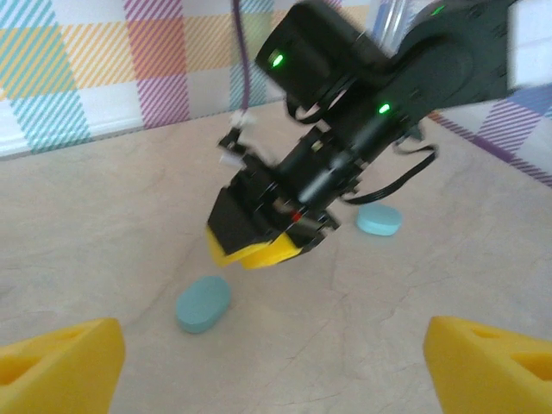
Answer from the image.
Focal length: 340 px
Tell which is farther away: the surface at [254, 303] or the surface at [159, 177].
the surface at [159, 177]

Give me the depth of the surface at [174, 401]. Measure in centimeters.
28.6 cm

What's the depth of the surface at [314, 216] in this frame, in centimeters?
28.6 cm

